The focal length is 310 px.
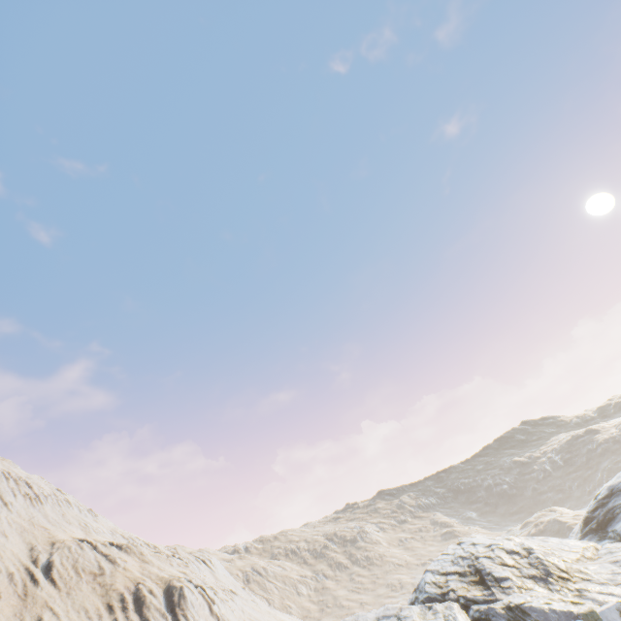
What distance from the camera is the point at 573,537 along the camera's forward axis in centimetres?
3475

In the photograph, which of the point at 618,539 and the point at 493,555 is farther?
the point at 618,539

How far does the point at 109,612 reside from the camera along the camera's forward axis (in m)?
31.2

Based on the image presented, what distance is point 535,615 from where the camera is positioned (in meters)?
15.9

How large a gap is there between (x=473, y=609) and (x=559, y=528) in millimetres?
74046

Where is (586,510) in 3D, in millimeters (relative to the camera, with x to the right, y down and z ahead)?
(28783, 20892, 32375)

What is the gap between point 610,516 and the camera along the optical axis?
95.1 feet

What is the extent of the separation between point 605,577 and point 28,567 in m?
53.8

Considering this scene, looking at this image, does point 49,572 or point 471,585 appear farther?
point 49,572

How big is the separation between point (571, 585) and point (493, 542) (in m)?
6.54

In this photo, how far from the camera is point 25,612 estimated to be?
2908 cm

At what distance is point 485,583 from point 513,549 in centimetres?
456

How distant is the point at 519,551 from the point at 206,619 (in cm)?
3129

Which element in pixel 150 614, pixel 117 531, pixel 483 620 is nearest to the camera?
pixel 483 620

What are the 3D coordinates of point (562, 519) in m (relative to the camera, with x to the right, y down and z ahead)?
(56.87, 47.22, 70.12)

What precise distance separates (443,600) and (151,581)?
34.6m

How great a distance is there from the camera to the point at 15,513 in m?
45.5

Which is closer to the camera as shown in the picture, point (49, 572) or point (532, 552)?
point (532, 552)

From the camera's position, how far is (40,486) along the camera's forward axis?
189ft

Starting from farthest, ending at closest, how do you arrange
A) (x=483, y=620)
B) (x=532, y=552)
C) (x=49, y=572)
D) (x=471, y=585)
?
(x=49, y=572)
(x=532, y=552)
(x=471, y=585)
(x=483, y=620)

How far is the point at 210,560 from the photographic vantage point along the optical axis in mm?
67500

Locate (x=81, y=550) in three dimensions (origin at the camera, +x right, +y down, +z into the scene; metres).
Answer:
(-29.35, 30.72, 39.72)

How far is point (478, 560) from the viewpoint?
23.4m
